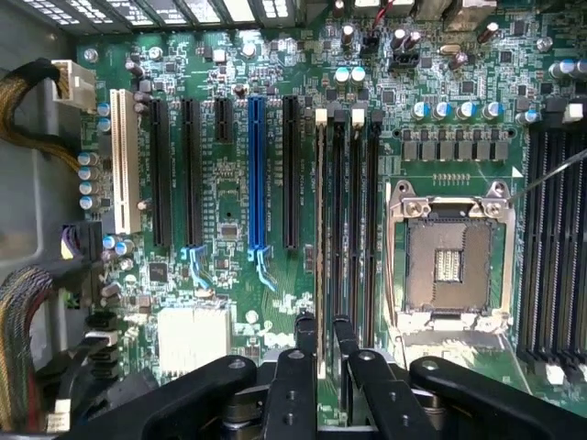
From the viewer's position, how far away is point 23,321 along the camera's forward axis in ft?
0.52

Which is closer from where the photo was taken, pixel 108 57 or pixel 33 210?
pixel 33 210

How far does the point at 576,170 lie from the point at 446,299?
0.11 metres

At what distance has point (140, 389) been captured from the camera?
0.19 metres

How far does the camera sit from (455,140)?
212 mm

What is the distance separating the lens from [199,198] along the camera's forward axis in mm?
225

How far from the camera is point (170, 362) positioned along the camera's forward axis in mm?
230

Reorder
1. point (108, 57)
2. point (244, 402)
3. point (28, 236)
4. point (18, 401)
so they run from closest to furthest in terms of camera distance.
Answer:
point (244, 402)
point (18, 401)
point (28, 236)
point (108, 57)

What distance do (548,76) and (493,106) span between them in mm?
40

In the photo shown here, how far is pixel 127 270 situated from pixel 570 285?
0.901ft

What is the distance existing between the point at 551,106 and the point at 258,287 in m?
0.20

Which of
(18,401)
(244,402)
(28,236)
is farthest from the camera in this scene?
(28,236)

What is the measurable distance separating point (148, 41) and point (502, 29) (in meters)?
0.21

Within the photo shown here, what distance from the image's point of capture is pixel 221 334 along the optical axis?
8.89 inches

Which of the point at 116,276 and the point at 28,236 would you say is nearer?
the point at 28,236

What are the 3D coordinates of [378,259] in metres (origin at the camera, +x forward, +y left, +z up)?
(0.221, -0.052, -0.022)

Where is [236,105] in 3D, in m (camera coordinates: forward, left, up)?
(0.221, 0.035, 0.072)

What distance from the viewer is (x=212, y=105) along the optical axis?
0.22m

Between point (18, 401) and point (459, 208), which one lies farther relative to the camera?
point (459, 208)

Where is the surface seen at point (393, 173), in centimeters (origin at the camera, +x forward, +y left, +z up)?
(21.7, -6.1, 3.0)

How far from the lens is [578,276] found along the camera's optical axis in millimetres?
213

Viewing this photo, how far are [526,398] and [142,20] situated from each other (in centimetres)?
24.7

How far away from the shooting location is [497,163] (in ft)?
0.69
